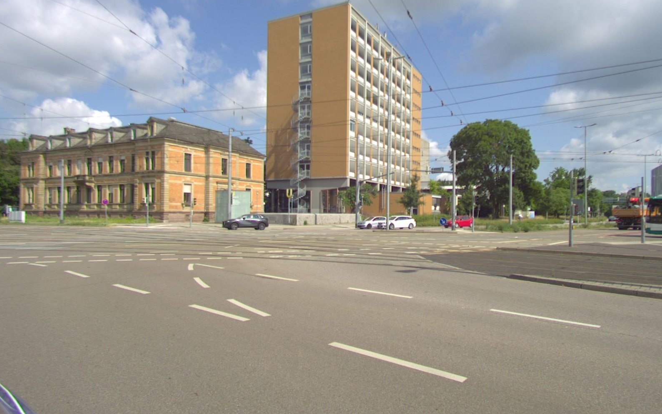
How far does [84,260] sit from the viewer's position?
13.2 metres

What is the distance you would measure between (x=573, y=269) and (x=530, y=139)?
71.5m

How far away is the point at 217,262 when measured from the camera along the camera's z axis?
1317cm

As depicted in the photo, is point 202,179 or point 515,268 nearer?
point 515,268

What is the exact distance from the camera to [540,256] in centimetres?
1565

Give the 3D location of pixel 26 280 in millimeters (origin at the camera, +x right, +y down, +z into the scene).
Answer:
(-6654, 1560, 9446)

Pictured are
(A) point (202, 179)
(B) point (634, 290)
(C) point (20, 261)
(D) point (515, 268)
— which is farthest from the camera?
(A) point (202, 179)

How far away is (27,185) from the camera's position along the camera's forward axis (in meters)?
71.5

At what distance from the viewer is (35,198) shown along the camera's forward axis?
70154 millimetres

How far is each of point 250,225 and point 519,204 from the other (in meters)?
45.6

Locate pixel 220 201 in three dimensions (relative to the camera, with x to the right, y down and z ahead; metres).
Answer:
(-13.98, -0.63, 53.81)

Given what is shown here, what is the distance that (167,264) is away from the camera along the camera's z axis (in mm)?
12653

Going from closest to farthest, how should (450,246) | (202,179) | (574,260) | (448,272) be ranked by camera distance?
(448,272) < (574,260) < (450,246) < (202,179)

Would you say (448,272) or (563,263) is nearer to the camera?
(448,272)

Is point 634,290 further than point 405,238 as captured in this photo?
No

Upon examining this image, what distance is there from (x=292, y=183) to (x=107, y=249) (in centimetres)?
6165

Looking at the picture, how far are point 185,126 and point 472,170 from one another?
50580mm

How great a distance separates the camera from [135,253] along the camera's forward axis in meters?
16.3

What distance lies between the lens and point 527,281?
31.0ft

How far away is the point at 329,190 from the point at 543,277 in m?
66.1

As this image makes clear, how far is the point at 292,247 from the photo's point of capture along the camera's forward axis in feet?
63.0

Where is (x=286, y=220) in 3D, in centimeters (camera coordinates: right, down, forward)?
(-553, 171, 5241)

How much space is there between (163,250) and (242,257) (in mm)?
4655
